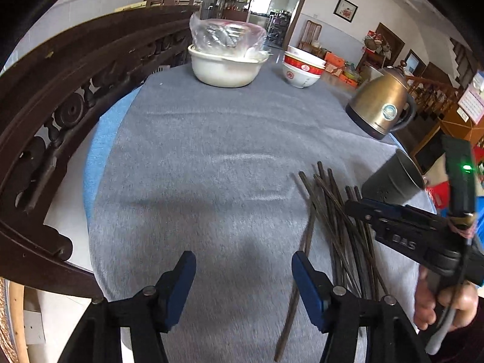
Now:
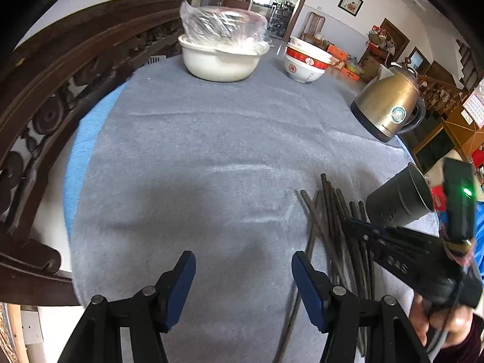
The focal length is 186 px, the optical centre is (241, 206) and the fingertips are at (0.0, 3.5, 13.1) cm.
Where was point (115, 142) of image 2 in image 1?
[134, 135]
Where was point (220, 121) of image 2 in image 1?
[227, 120]
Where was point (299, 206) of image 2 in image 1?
[299, 189]
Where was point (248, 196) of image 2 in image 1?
[254, 179]
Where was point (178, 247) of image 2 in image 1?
[189, 223]
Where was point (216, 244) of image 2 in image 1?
[226, 218]
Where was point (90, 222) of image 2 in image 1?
[111, 199]
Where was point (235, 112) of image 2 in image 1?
[240, 112]
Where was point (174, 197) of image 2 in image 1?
[188, 180]
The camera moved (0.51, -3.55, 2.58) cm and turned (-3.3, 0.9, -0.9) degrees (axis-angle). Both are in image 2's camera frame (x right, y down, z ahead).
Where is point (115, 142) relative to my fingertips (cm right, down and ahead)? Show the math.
Match in image 1: (134, 135)
Lens distortion: large, but it has little effect on this depth
With the camera's turn undone = (134, 135) rotated by (3.3, -0.9, 0.9) degrees = (129, 120)
Parallax in y = 120 - 142 = -22 px
Pixels from centre = 120 - 206 = -86 px
Depth = (focal length × move down - pixels from centre × move ahead) / parallax = (186 × (-3.55) - (-86) × 2.58) / (-22) = (-660.3 - (-221.88)) / (-22) = -438.42 / (-22) = 19.9 cm
Right of the camera ≈ -17.3 cm
Down from the camera ≈ -8.8 cm
Offset = (right, down, depth) - fingertips = (-17.3, -8.8, 19.9) - (0.0, 3.5, 13.1) = (-17.3, -12.3, 6.8) cm
Would the fingertips close on that exact spot? no
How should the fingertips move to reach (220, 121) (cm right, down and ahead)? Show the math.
Match in image 1: (227, 120)
Lens distortion: too large to triangulate
Estimated depth ≈ 24.1 cm
Right of the camera ≈ -3.0 cm
Down from the camera ≈ -11.9 cm
Offset = (right, down, depth) - fingertips = (-3.0, -11.9, 24.1) - (0.0, 3.5, 13.1) = (-3.0, -15.4, 11.0) cm
Would the fingertips close on that exact spot? no
